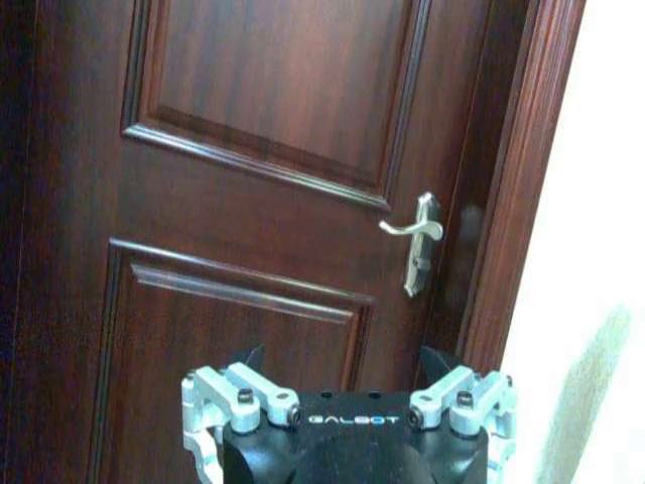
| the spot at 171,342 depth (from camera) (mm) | 552 |
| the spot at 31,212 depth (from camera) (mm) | 482 |
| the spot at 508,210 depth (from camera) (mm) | 514 |
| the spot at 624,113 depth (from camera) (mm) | 558 |
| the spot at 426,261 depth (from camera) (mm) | 605 |
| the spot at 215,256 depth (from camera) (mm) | 546 |
